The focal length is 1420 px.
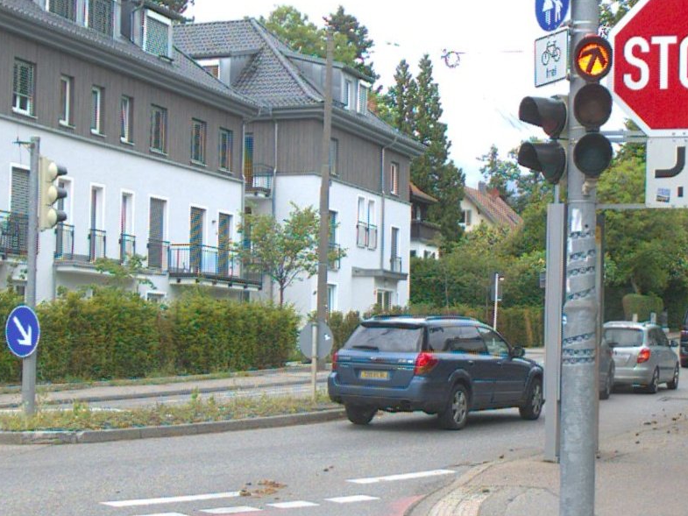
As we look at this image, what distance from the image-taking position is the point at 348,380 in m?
19.1

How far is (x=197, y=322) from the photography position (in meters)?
36.4

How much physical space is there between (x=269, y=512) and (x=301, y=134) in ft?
160

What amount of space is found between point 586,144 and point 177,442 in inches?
374

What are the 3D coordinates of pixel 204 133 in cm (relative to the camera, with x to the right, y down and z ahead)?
(-508, -432, 5168)

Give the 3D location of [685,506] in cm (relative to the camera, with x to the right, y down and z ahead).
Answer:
(282, 195, 1158)

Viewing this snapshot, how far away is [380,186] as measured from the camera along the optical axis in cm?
6643

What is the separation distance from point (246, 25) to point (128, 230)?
74.8 feet

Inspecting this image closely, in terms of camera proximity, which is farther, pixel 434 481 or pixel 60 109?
pixel 60 109

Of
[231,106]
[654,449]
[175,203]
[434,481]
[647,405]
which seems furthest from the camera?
[231,106]

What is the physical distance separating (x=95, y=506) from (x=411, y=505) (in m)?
2.70

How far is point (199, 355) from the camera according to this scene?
3636 cm

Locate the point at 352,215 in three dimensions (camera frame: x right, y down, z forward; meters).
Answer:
(0.40, -1.82, 62.91)

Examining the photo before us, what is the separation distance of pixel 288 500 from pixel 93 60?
111ft

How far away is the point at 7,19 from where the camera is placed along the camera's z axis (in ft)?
130

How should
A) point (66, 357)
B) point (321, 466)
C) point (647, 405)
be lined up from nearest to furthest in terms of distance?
point (321, 466)
point (647, 405)
point (66, 357)

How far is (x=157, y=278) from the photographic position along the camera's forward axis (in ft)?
157

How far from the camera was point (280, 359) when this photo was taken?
39928mm

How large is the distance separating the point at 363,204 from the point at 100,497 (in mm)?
52795

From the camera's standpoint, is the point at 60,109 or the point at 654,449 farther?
the point at 60,109

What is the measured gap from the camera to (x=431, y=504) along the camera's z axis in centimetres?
1216

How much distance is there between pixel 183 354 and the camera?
35935mm

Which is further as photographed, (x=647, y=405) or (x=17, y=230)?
(x=17, y=230)
